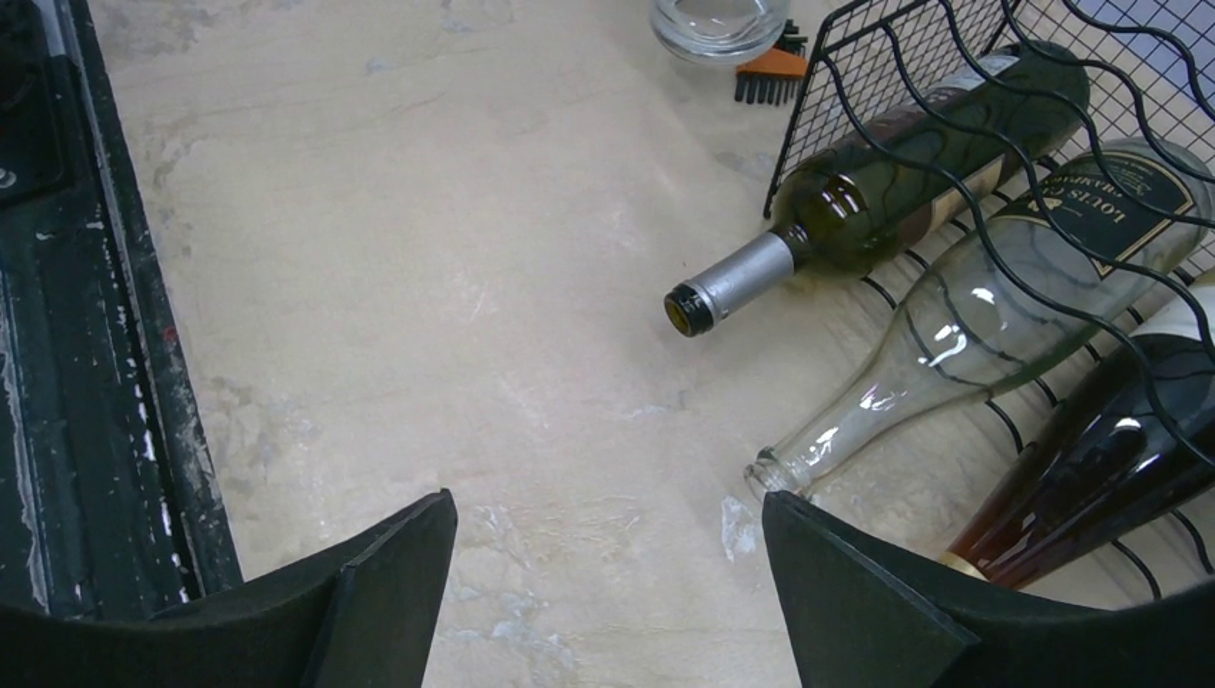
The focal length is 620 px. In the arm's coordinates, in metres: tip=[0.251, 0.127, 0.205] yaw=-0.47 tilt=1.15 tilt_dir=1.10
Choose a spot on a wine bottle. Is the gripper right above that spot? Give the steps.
Wine bottle: pixel (1102, 473)
Going straight down, the gripper lands at: (610, 573)
Offset right in the image ≈ 0.230 m
Offset up in the image ≈ 0.036 m
Image right, in the arm's axes = (cos(yaw), sin(yaw)) = (cos(-0.47), sin(-0.47)) = (0.892, -0.453)
Image up, in the arm's axes = (-sin(yaw), cos(yaw)) = (0.453, 0.892)
Move = offset right × image right + offset up × image up = 0.230 × (0.892, -0.453) + 0.036 × (0.453, 0.892) = (0.221, -0.072) m
New position = tip + move = (0.251, 0.127) + (0.221, -0.072) = (0.472, 0.055) m
Distance to move = √(0.221² + (-0.072)²) = 0.232 m
Lined up (within 0.02 m)? 0.232 ≥ 0.02, so no
